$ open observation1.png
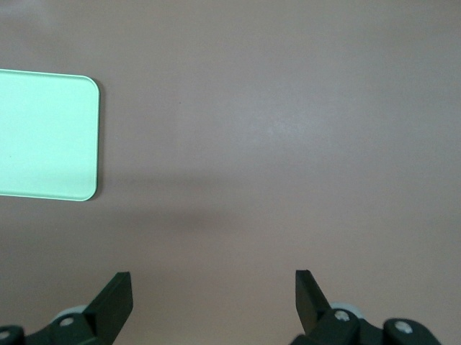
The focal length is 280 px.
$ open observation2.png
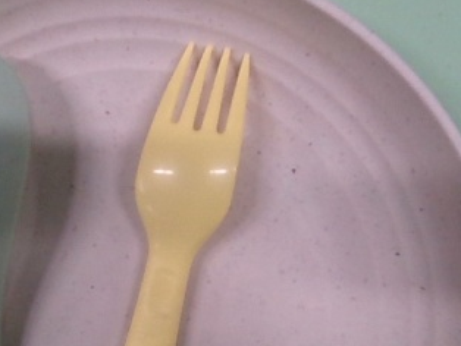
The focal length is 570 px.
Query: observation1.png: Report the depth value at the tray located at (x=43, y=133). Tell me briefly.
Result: 59.1 centimetres, roughly.
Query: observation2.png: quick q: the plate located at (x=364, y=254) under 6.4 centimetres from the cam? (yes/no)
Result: no
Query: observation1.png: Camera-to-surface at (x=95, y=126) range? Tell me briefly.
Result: That's 59.0 centimetres.
